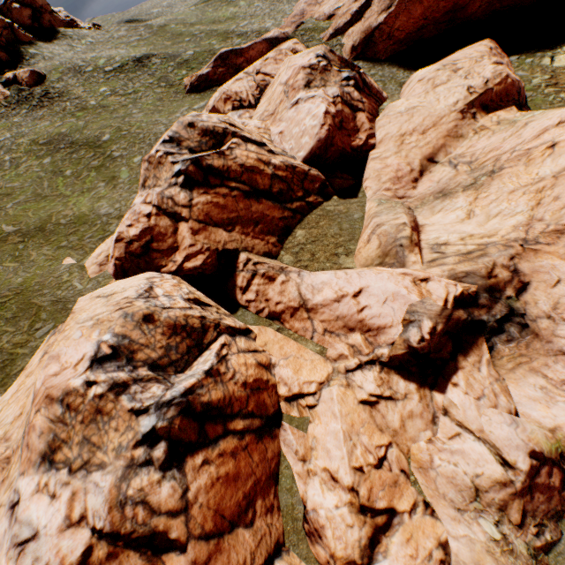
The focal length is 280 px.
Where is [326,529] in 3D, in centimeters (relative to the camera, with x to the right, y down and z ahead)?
(174, 985, 1127)

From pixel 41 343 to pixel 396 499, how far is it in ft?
73.8

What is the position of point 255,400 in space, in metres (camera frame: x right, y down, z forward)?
(-1.29, 5.66, 13.58)

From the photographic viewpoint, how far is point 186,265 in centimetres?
1814

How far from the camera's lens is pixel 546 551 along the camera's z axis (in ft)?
34.4

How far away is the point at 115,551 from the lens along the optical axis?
342 inches

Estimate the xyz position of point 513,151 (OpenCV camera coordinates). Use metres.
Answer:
(14.42, -8.19, 17.64)

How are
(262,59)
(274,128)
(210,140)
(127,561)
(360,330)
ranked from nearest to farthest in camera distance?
1. (127,561)
2. (360,330)
3. (210,140)
4. (274,128)
5. (262,59)

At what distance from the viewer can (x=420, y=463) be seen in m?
12.4

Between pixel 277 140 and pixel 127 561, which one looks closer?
pixel 127 561

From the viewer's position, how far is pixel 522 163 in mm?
16953

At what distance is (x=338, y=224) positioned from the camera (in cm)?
2111

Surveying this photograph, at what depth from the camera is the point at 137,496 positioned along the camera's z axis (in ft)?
30.7

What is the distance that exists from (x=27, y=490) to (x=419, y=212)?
24.3m

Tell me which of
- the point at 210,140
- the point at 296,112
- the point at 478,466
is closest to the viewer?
the point at 478,466

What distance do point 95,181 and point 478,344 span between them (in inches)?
1406

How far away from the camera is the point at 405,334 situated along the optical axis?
46.2 feet

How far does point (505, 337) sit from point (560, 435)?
4.23 m

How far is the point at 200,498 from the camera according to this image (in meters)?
10.2

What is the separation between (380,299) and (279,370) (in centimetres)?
674

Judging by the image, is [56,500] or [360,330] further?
[360,330]

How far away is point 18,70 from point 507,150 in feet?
219

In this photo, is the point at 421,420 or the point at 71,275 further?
the point at 71,275
